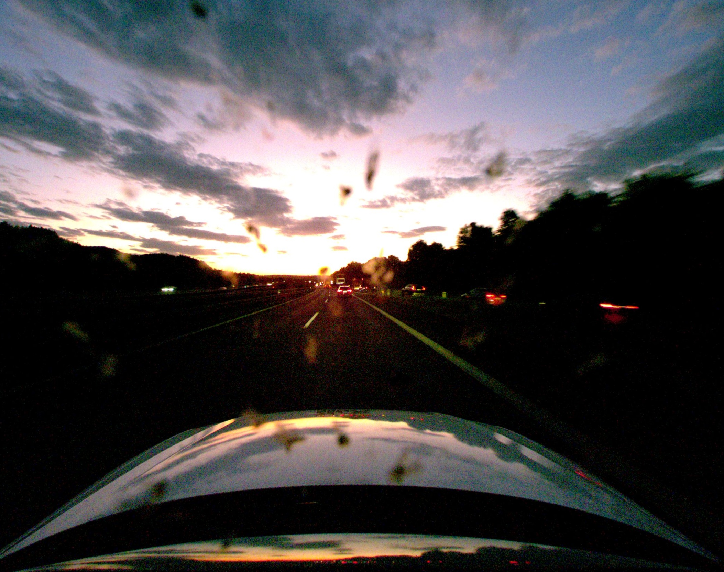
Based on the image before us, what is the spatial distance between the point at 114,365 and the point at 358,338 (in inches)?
225

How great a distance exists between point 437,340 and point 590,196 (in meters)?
40.6

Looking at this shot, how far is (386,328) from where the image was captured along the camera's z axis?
38.1 feet

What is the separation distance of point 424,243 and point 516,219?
28192 millimetres

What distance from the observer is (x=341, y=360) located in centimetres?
668

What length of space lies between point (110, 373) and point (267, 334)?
4.89 meters

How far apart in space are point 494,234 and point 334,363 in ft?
157

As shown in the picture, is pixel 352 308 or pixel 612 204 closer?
pixel 352 308

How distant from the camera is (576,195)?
3602 cm

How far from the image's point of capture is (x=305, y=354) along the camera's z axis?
731 centimetres

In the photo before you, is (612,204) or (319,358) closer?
(319,358)

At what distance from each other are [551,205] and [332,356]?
38485 millimetres

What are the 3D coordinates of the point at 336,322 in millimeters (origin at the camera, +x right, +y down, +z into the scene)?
(-1086, 1499, 13742)

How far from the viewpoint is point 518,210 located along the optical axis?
4394 centimetres

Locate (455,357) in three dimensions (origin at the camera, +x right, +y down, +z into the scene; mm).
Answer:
(1892, 1436, 6932)

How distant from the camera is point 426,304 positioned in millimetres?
23897

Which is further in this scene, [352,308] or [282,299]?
[282,299]

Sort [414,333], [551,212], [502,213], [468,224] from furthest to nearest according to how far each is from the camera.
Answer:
[468,224] → [502,213] → [551,212] → [414,333]

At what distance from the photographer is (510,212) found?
4418cm

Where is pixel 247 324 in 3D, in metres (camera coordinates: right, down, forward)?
(-4.56, 1.52, 12.97)

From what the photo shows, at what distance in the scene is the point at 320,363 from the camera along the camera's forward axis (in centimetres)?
647

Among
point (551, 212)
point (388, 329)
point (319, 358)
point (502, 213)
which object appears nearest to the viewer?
point (319, 358)

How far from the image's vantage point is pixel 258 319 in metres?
15.3
